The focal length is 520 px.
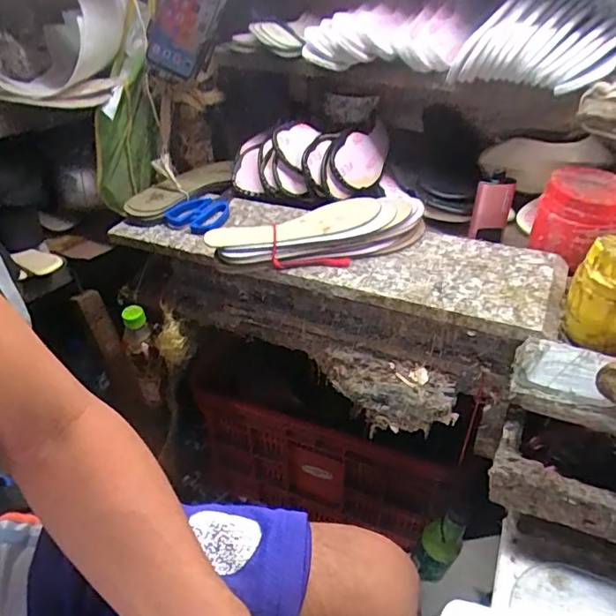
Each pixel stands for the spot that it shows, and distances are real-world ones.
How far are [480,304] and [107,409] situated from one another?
0.381 metres

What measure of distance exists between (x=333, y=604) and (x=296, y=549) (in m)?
0.051

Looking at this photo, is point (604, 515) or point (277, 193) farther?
point (277, 193)

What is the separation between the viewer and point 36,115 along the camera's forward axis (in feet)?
2.413

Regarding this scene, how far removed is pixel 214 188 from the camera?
2.676ft

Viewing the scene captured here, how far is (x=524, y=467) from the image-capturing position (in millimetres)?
486

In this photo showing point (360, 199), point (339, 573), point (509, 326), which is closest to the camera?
point (339, 573)

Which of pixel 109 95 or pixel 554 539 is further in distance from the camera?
pixel 109 95

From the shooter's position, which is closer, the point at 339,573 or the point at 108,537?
the point at 108,537

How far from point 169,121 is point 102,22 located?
0.497 ft

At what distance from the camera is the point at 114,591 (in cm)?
35.6

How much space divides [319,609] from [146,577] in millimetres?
151

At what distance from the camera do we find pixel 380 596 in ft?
1.412

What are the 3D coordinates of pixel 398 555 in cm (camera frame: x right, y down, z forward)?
(8.2, 22.4, 46.9)

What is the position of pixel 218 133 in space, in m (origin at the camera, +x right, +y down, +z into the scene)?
(-0.152, -0.296, 0.879)

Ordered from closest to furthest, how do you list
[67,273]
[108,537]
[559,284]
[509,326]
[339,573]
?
[108,537] → [339,573] → [509,326] → [559,284] → [67,273]

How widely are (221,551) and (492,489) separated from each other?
26.7 centimetres

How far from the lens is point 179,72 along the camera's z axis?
705 millimetres

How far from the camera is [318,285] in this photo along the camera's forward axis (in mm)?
611

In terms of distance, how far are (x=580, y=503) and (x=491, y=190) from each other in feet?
1.217

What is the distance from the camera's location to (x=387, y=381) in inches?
23.13

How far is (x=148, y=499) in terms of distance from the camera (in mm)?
366

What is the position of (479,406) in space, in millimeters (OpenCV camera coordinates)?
(194, 111, 584)
